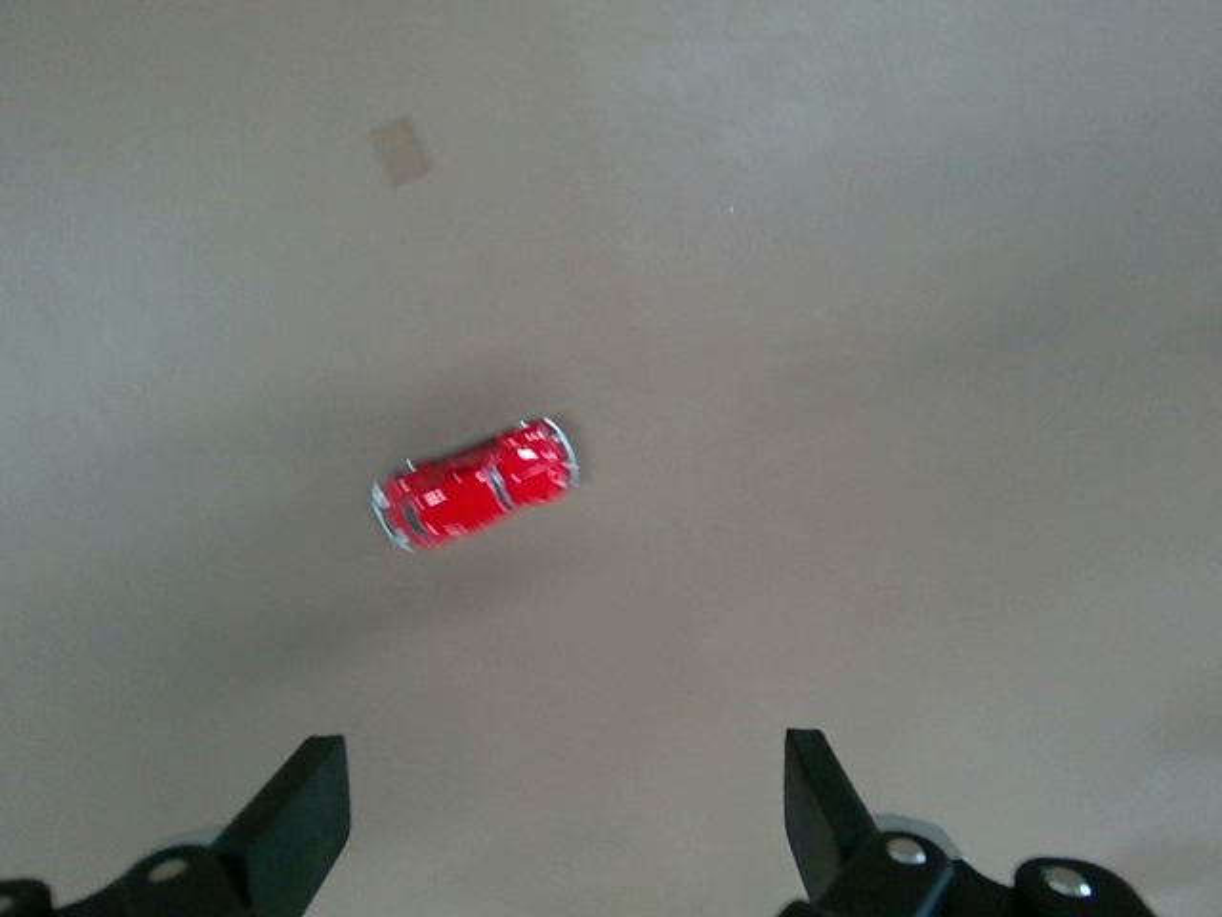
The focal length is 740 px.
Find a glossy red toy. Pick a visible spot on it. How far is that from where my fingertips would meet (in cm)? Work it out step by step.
Where the fingertips would meet: pixel (570, 746), depth ≈ 16.4 cm
Glossy red toy: pixel (447, 497), depth ≈ 41.1 cm
Forward = object depth - fingertip depth = 41.1 - 16.4 = 24.7 cm
Right of the fingertips ≈ -8.3 cm
Down from the fingertips ≈ -4.5 cm
Straight-line distance = sqrt(forward^2 + right^2 + down^2) = sqrt(24.7^2 + (-8.3)^2 + (-4.5)^2) = 26.4 cm
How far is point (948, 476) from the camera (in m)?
0.466
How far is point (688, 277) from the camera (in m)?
0.413
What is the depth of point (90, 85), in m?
0.357
